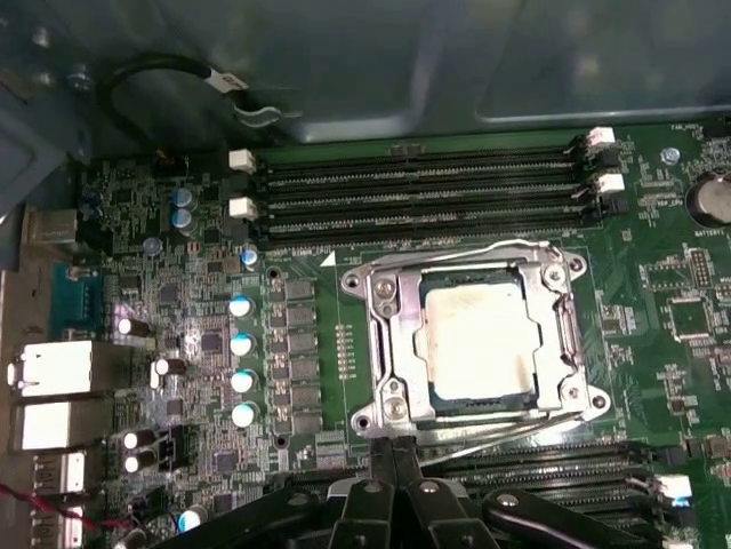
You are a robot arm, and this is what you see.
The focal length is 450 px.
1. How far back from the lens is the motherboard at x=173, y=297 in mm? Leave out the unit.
186
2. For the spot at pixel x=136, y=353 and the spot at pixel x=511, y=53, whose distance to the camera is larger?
spot at pixel x=136, y=353
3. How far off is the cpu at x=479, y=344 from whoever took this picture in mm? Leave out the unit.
177
